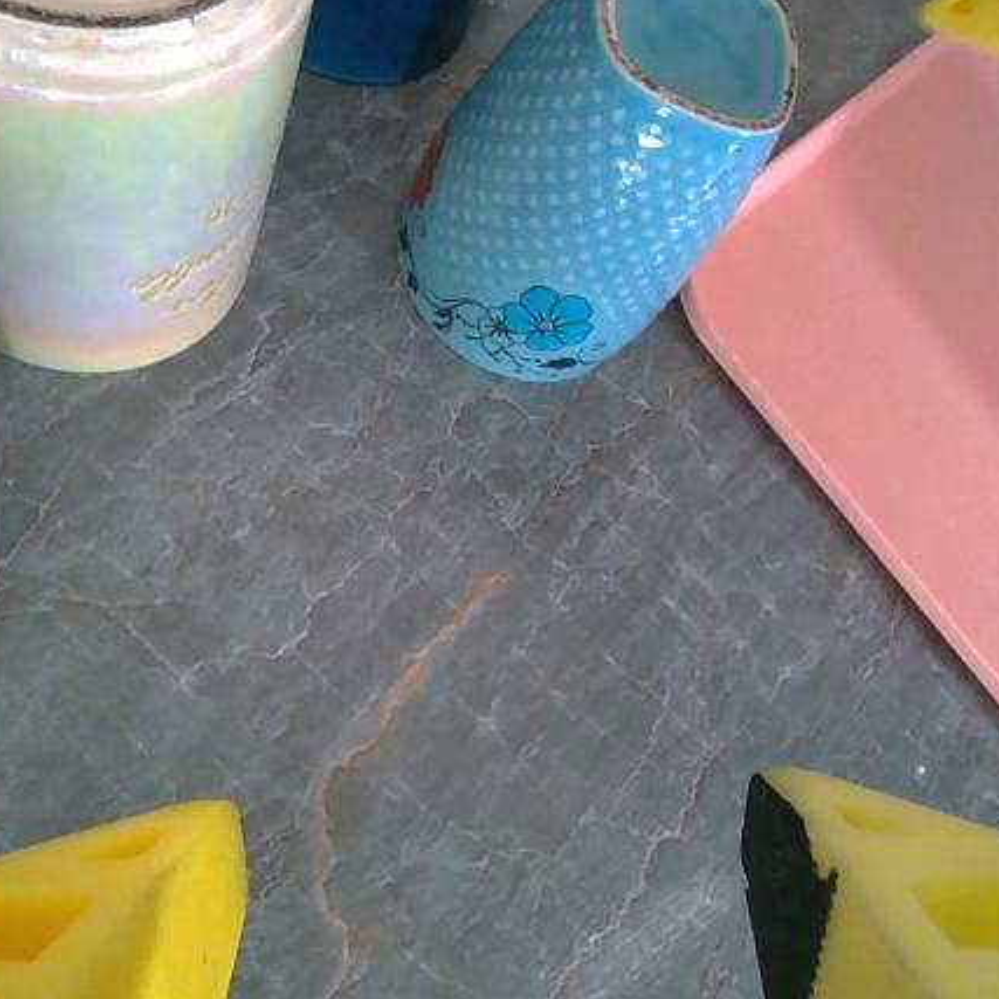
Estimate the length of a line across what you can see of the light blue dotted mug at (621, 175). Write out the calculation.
Real size ~ 6.8 cm
Opposite edges: (486, 72), (709, 243)
Apparent size = sqrt((709 - 486)**2 + (243 - 72)**2) = 281 px
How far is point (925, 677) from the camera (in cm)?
30.0
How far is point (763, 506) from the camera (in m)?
0.297
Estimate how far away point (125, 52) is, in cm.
13.6
